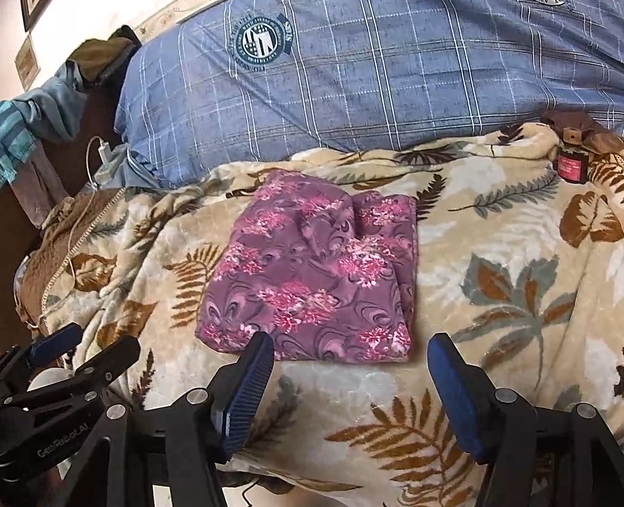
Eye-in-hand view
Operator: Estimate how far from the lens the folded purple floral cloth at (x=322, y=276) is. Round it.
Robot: That's 0.28m.
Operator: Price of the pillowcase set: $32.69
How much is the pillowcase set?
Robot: $32.69
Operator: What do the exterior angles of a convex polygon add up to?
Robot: Taken one per vertex, they add up to 360 degrees.
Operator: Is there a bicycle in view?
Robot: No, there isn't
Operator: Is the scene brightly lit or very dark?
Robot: Fairly brightly lit
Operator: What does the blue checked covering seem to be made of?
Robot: It seems to be made of woven fabric.
